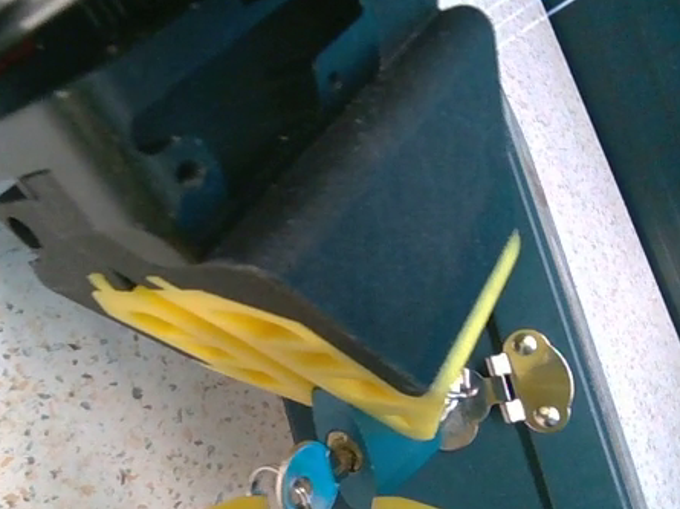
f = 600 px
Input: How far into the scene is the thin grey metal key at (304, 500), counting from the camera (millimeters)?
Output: 97 millimeters.
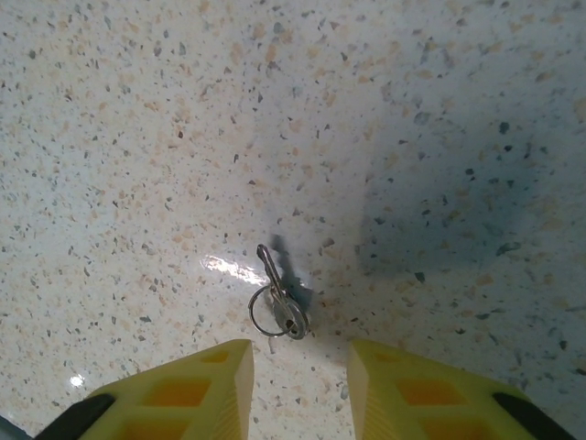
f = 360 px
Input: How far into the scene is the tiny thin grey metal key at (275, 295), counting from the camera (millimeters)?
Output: 111 millimeters.
